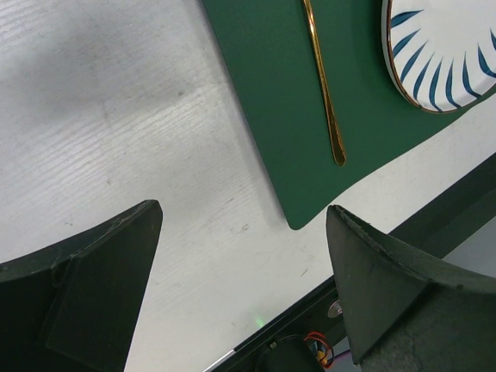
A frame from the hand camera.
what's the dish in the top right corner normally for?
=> holding or serving food
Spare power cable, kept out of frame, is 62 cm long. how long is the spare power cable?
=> The spare power cable is 62 cm long.
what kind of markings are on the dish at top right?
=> It has blue tapered streaks on a white background.
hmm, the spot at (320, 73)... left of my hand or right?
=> right
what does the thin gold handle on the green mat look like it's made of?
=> shiny gold-coloured metal
